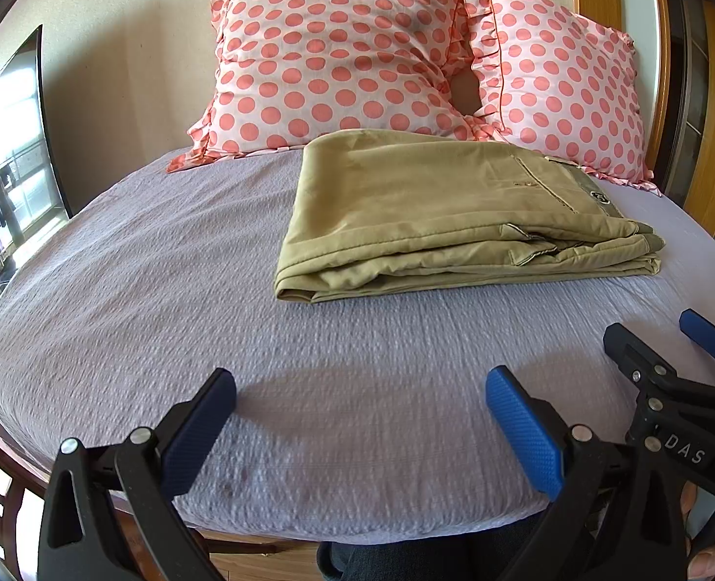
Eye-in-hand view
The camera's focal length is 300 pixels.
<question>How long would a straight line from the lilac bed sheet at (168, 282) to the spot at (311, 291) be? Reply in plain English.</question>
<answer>In the real scene, the lilac bed sheet at (168, 282) and the spot at (311, 291) are separated by 10.0cm, point to point.</answer>
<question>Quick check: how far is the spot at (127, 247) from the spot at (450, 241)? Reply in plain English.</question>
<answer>In the real scene, the spot at (127, 247) and the spot at (450, 241) are separated by 24.3cm, point to point.</answer>
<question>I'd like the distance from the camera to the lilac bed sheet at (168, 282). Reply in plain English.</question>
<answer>The lilac bed sheet at (168, 282) sits 16.7cm from the camera.</answer>
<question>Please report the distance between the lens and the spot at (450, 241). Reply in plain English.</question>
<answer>Judging by eye, the spot at (450, 241) is 14.1cm from the camera.</answer>
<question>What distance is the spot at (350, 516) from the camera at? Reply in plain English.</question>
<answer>The z-distance from the camera to the spot at (350, 516) is 7.7cm.</answer>
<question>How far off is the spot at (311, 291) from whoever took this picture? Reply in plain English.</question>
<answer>The spot at (311, 291) sits 15.3cm from the camera.</answer>
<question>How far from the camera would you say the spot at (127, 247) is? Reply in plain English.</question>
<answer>From the viewpoint of this photo, the spot at (127, 247) is 19.4cm away.</answer>
